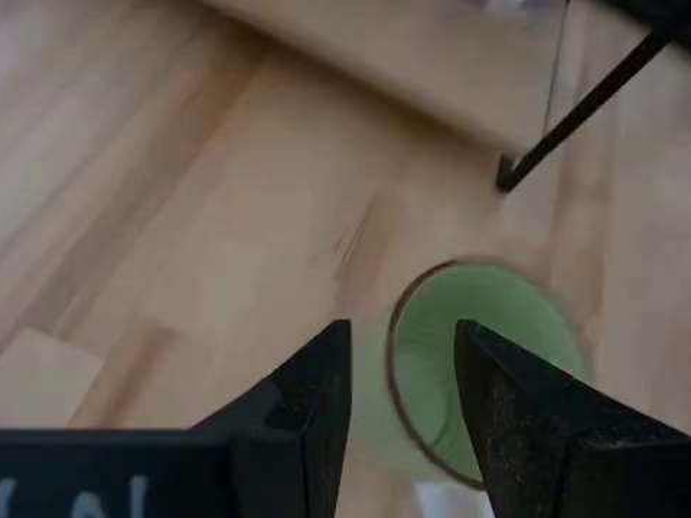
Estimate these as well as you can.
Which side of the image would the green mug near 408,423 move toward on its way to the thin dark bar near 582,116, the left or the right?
Right
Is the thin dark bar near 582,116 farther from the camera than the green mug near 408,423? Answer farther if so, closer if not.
Farther
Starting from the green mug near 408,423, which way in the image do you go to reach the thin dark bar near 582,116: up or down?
Up
